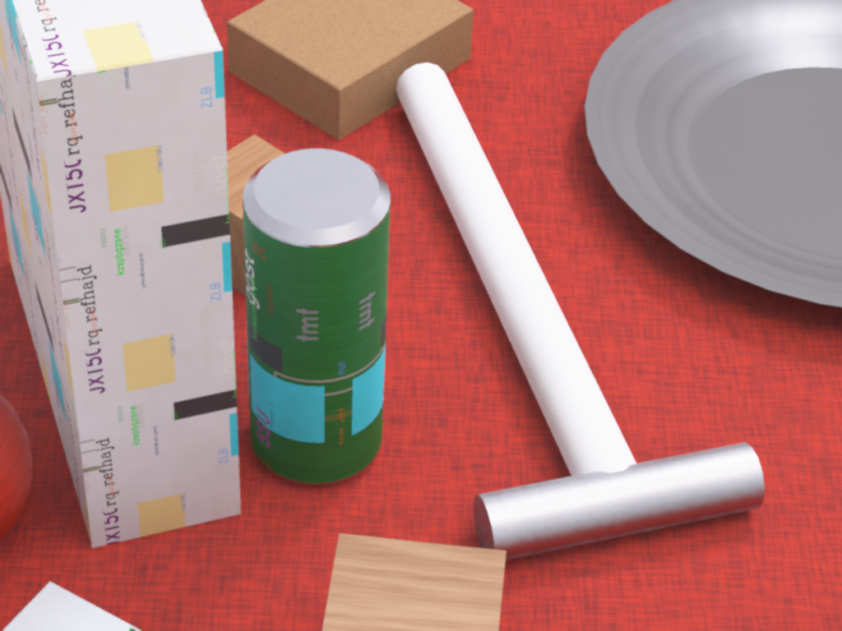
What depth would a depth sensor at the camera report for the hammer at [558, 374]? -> 0.804 meters
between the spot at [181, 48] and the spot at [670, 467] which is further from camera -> The spot at [670, 467]
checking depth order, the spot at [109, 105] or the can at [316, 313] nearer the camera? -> The spot at [109, 105]
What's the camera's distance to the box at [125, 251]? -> 0.665 meters
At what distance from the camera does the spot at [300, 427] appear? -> 0.761 meters
